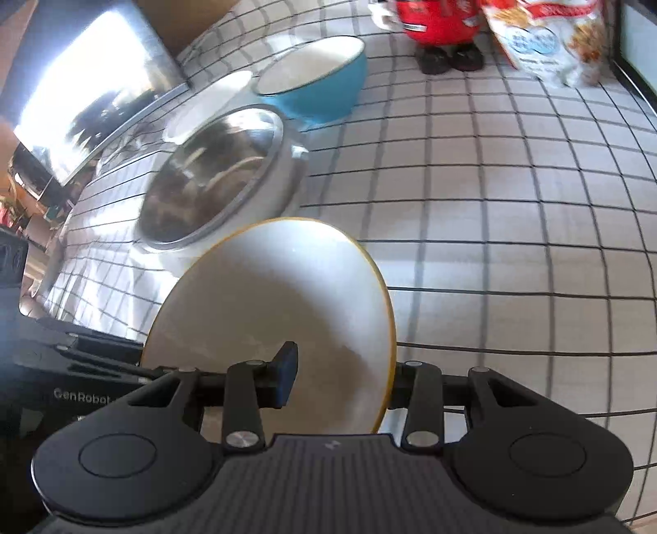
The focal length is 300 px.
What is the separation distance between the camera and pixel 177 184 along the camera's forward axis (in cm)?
29.3

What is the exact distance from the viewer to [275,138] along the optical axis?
229 millimetres

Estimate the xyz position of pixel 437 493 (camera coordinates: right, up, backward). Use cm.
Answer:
(1.8, -3.7, -4.1)

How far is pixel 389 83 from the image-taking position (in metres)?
0.334

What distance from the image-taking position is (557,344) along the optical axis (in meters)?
0.154

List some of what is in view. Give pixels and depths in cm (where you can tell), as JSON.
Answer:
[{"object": "blue bowl", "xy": [316, 90], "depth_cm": 26.7}, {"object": "snack bag", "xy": [550, 41]}, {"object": "white dish", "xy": [214, 95], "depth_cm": 38.0}]

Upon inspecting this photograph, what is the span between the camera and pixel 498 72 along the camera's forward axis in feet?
0.904

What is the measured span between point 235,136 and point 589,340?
35.8cm

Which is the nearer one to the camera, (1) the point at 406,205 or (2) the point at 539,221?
(2) the point at 539,221

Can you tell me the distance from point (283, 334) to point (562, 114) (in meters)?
0.339

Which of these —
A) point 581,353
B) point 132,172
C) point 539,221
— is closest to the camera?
point 581,353

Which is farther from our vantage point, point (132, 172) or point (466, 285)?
point (132, 172)

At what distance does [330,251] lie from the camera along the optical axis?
13.4cm

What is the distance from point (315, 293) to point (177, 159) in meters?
0.258

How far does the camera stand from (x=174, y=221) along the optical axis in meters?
0.278

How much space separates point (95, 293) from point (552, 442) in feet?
1.898

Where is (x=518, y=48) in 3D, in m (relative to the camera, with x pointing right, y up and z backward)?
(0.205, 0.254, -0.219)

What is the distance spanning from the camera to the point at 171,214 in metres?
0.281
